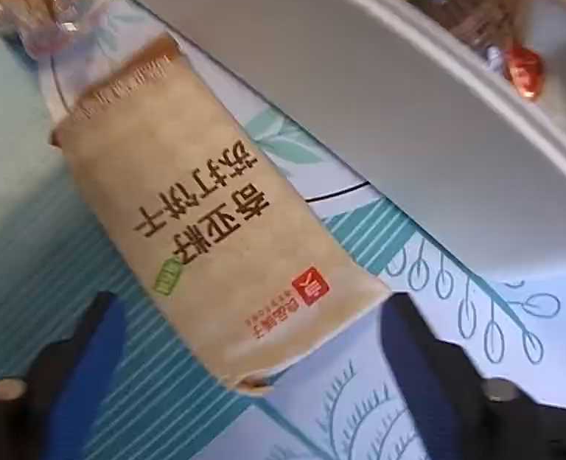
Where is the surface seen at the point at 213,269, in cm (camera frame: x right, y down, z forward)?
(-2.3, 1.3, 14.7)

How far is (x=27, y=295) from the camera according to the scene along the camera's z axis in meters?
0.15

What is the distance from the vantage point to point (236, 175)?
0.15m

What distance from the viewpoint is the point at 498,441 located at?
66 mm

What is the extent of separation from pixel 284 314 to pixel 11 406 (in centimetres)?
9.2

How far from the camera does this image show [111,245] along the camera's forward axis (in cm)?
15.6

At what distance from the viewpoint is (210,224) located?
15.0cm

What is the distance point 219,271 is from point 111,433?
0.235ft

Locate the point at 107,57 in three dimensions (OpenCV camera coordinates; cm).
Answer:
(-7.7, -7.5, 17.6)

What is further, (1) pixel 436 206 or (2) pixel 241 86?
(2) pixel 241 86

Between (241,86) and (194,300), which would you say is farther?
(241,86)

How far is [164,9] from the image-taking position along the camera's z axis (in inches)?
6.40

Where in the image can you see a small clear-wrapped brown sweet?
[37, 4]

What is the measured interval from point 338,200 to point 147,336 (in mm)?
84

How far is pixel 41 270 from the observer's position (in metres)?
0.15

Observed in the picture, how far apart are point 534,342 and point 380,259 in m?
0.07

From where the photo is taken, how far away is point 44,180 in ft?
0.53
